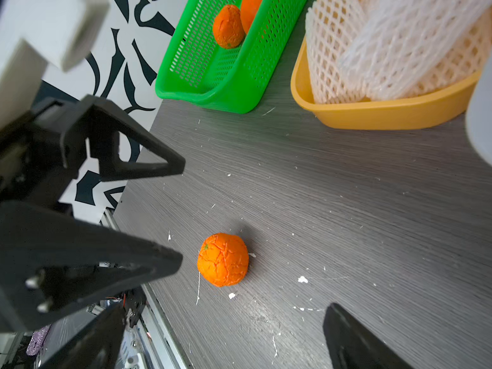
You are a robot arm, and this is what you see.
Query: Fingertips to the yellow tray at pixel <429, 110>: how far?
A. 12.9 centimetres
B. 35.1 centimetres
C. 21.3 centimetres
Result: C
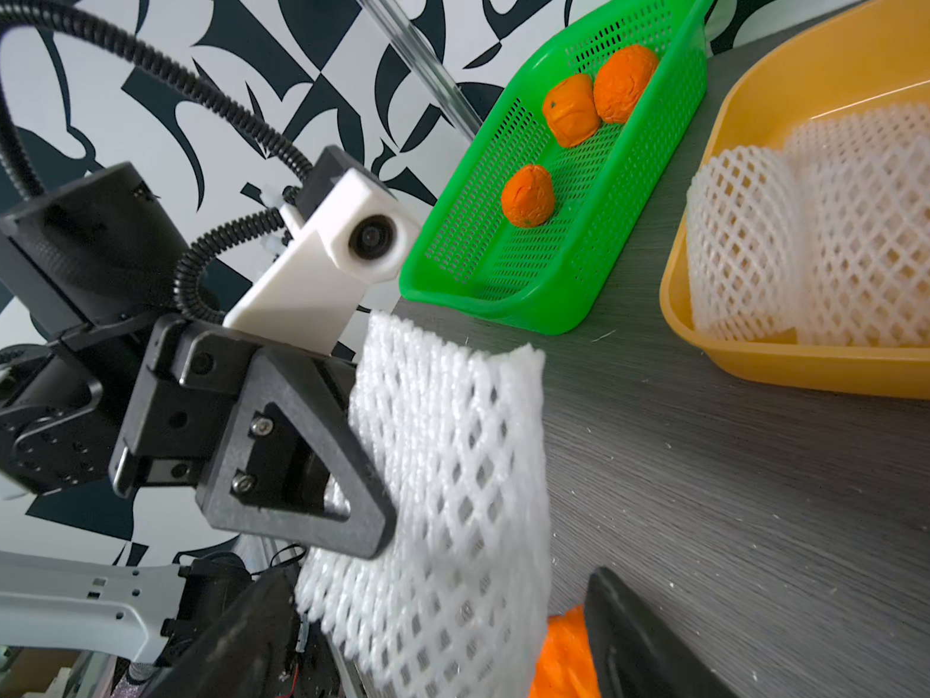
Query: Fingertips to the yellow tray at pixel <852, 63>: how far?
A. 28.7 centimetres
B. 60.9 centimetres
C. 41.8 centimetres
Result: C
